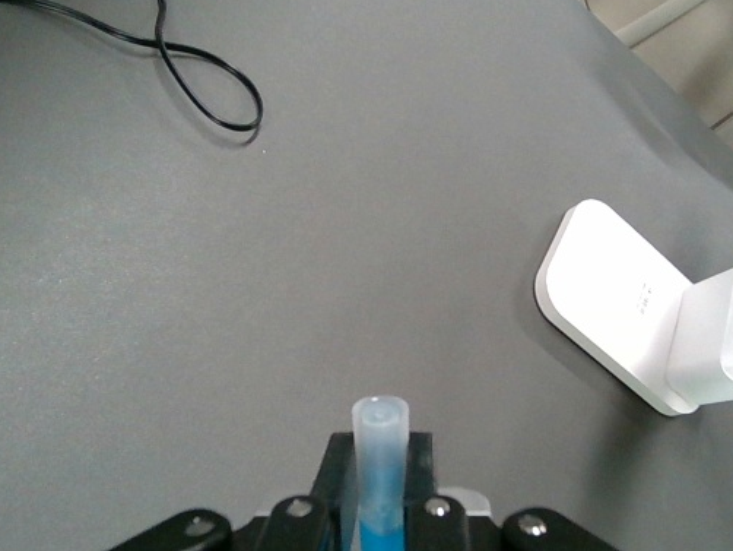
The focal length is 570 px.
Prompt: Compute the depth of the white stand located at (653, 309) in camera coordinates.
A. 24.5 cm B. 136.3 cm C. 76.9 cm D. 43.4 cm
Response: D.

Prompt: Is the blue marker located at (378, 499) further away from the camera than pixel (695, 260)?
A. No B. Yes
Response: A.

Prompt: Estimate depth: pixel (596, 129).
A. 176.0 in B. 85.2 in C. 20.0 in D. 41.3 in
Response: C.

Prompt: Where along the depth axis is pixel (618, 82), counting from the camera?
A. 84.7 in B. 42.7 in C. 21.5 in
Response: C.

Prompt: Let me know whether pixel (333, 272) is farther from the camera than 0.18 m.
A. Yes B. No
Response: A.

